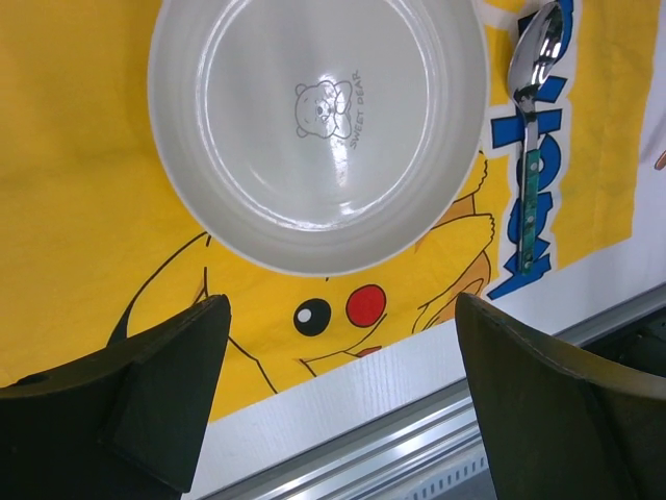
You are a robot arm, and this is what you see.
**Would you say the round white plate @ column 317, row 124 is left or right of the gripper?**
left

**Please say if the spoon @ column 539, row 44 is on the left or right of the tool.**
right

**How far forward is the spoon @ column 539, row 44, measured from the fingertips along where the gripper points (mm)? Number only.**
189

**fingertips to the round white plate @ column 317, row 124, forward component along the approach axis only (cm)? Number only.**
13.4

